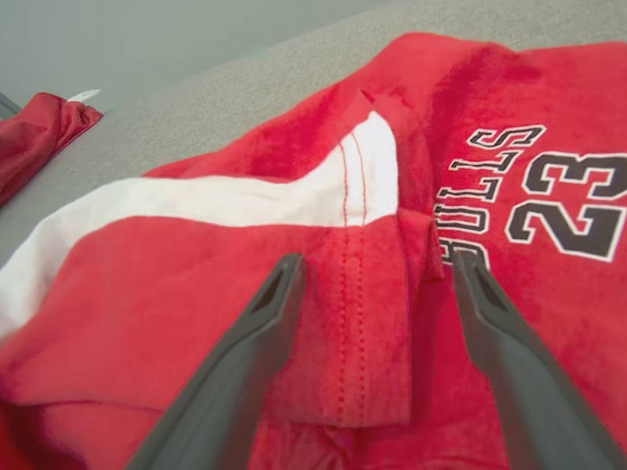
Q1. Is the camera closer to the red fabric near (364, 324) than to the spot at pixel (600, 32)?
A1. Yes.

